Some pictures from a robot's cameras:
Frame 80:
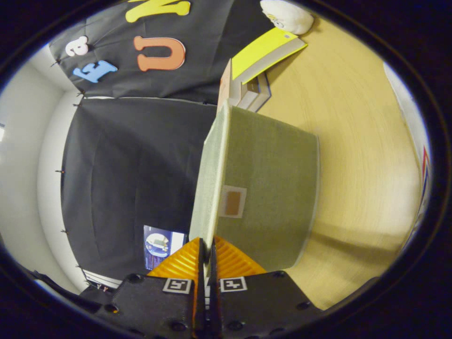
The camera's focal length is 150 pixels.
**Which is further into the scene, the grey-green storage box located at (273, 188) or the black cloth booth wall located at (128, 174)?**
The black cloth booth wall.

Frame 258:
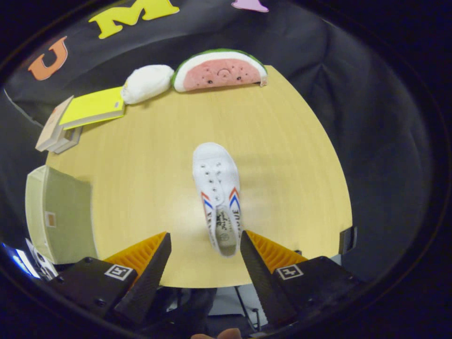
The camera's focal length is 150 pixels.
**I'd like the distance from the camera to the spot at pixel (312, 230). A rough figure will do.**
Roughly 250 millimetres.

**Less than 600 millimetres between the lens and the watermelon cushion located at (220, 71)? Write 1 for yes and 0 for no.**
1

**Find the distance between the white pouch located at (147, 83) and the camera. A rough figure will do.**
Roughly 324 millimetres.

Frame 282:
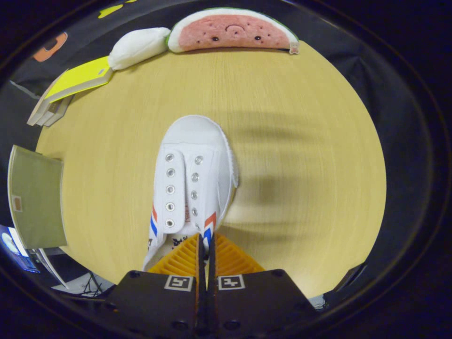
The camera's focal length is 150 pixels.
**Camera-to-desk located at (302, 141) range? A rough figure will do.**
Roughly 166 millimetres.

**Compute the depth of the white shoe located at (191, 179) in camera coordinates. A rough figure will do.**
Roughly 137 millimetres.

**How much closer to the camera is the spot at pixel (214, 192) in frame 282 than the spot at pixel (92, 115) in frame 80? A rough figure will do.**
666 millimetres.

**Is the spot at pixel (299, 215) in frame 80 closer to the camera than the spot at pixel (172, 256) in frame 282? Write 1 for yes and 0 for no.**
0

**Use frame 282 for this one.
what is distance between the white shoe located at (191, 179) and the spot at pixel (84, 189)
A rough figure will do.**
Roughly 225 millimetres.

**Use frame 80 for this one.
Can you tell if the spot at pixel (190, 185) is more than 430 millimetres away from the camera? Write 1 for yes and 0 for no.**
1

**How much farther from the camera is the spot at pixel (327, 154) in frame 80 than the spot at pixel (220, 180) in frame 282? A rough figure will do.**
63 millimetres.

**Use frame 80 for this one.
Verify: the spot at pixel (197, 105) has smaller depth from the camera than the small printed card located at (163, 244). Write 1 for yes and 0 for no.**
0

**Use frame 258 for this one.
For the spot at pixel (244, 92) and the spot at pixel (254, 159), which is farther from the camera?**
The spot at pixel (244, 92).

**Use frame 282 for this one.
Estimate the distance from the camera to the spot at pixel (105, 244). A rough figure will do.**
Roughly 158 millimetres.

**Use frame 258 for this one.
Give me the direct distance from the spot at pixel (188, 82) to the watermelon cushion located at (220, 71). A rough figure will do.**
Roughly 98 millimetres.

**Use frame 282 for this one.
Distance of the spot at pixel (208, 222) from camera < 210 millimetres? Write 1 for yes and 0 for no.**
1

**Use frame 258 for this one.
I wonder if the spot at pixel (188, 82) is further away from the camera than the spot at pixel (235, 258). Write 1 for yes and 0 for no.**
1

